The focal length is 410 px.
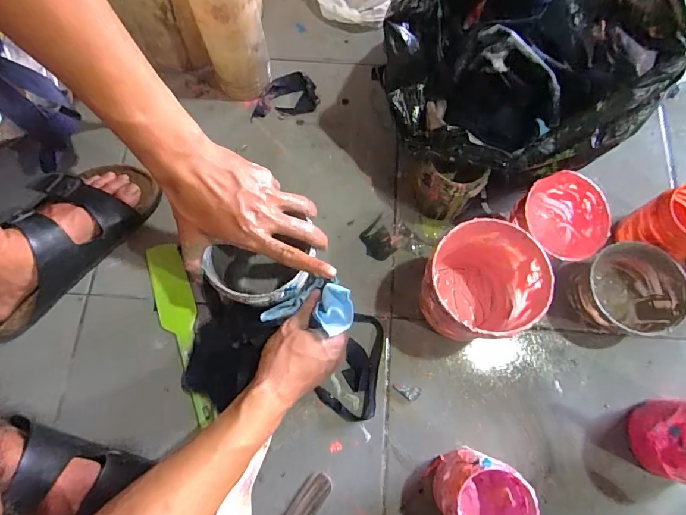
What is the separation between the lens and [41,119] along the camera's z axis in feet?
1.439

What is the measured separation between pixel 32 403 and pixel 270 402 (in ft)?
1.088

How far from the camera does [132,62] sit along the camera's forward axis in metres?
0.303

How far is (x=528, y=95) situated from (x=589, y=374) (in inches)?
13.67

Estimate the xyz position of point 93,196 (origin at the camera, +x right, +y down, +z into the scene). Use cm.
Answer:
(-32.1, -7.8, 52.9)

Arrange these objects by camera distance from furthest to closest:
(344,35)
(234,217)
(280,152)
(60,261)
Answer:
1. (344,35)
2. (280,152)
3. (60,261)
4. (234,217)

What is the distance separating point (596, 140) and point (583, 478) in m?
0.370

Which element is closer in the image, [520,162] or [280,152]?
[520,162]

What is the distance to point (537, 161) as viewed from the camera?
0.437 metres

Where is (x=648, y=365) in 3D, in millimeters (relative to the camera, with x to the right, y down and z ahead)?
(387, 137, 515)

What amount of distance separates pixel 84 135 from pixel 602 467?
0.811m

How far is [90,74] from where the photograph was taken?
0.288 metres

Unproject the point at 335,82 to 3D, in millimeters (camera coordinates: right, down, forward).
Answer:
(-11, -272, 648)

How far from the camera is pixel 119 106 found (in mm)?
307

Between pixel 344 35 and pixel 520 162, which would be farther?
pixel 344 35

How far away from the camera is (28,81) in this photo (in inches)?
16.55

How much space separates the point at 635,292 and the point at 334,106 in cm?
49.3

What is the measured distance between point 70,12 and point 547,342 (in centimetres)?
57.2

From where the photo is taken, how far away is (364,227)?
567 mm

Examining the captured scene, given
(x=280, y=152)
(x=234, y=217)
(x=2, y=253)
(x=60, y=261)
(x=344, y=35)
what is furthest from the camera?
(x=344, y=35)

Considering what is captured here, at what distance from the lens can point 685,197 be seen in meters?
0.525

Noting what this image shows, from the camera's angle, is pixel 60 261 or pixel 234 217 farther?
pixel 60 261

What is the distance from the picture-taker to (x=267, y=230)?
0.390 m
